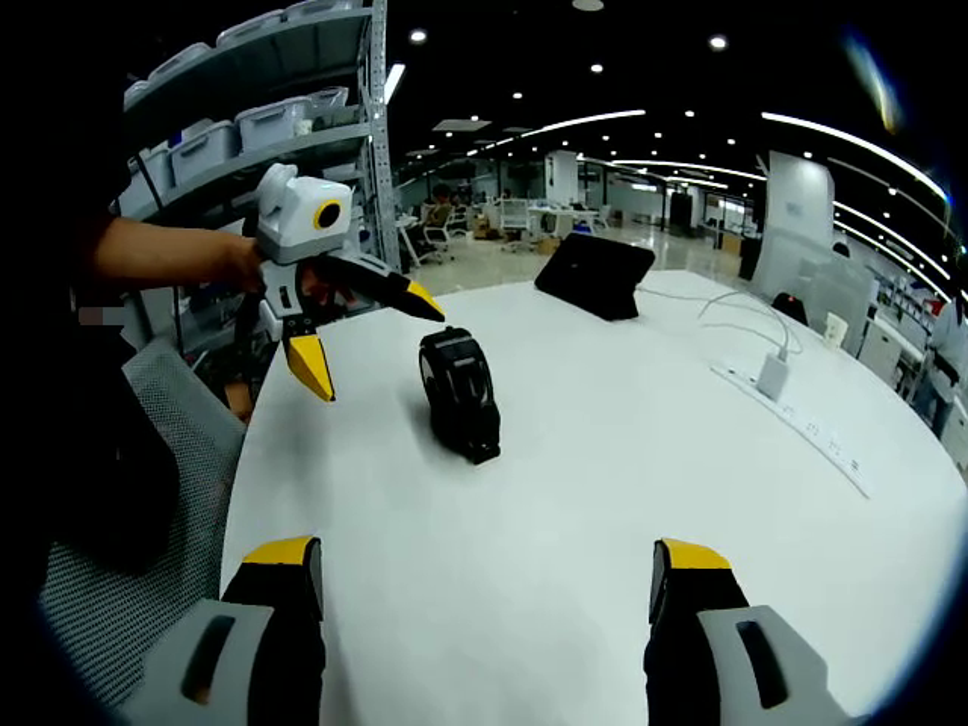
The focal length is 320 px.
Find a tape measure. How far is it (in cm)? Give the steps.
Position in the image: (465, 419)
Edges: (444, 329), (475, 463)
Span in pixels = √((475 − 444)² + (463 − 329)²) = 138 px
Actual span ≈ 11.1 cm
Depth = focal length × actual span ÷ span in pixels = 320 × 11.1 ÷ 138 = 25.7 cm
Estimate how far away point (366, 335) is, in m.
0.491
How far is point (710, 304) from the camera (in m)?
0.589
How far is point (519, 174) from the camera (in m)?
5.030
